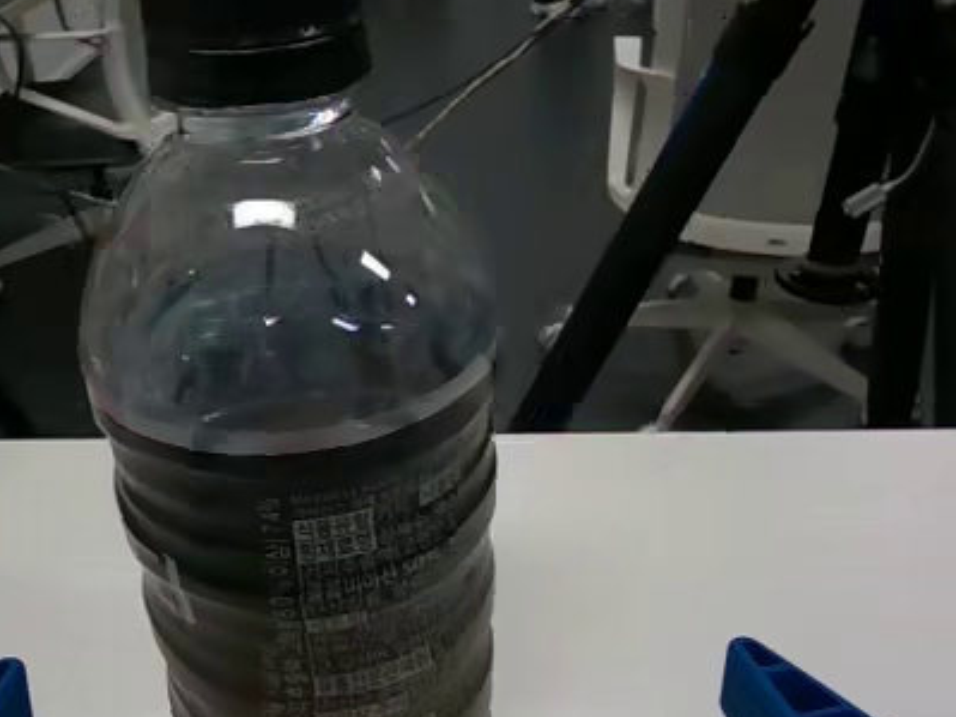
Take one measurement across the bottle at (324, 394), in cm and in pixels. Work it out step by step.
Real size: about 6.1 cm
Endpoints: (92, 399), (490, 392)
Apparent size = sqrt((490 - 92)^2 + (399 - 392)^2) = 398 px
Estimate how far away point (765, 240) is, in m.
1.56
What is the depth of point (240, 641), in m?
0.15
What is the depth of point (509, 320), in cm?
215.2
